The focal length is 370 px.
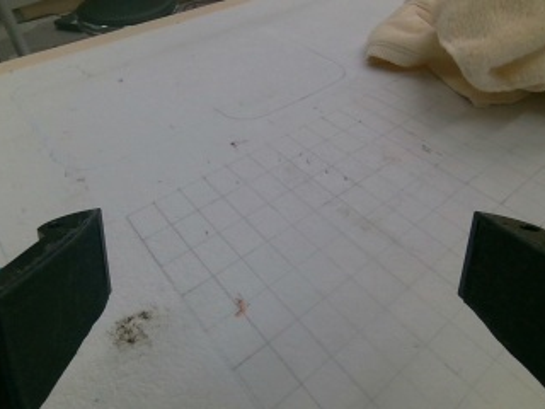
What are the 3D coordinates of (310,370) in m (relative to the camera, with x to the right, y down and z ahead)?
(0.017, 0.076, 0.171)

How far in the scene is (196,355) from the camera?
173mm

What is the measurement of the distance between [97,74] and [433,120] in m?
0.319

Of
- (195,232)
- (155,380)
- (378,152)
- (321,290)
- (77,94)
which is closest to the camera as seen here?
(155,380)

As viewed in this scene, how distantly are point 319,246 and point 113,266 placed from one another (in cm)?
12.0

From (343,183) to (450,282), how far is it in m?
0.091

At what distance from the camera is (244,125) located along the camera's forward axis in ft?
0.999

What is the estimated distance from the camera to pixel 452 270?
0.213 meters

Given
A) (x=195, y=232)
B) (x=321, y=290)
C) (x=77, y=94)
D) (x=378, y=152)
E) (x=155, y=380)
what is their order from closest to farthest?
1. (x=155, y=380)
2. (x=321, y=290)
3. (x=195, y=232)
4. (x=378, y=152)
5. (x=77, y=94)

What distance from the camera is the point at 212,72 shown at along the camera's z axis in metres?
0.367

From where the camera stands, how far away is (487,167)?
0.276 meters

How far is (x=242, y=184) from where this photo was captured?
0.837 feet

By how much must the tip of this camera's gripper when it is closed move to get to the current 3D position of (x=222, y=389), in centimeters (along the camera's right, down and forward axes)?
(-2.4, 7.5, 4.9)

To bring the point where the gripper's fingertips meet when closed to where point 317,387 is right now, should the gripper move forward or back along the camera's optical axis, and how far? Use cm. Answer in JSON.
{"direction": "forward", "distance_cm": 5.2}

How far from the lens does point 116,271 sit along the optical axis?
0.203 meters

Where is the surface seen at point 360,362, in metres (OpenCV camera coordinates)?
(0.041, 0.073, 0.175)

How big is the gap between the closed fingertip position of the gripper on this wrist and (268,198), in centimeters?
13.3

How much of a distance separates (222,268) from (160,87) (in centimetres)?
21.5

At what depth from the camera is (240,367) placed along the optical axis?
0.170m

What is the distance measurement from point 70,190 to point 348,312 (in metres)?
0.197

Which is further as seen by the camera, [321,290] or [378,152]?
[378,152]

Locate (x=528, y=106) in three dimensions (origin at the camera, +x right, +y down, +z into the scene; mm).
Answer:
(224, -86, 337)

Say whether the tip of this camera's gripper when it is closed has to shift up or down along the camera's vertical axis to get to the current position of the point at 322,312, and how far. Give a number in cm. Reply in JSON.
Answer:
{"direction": "down", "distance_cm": 4.8}

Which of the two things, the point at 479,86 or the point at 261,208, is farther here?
the point at 479,86

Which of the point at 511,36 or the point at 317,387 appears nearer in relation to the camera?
the point at 317,387

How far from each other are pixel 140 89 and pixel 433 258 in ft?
0.938

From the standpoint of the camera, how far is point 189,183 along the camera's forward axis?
0.834 feet
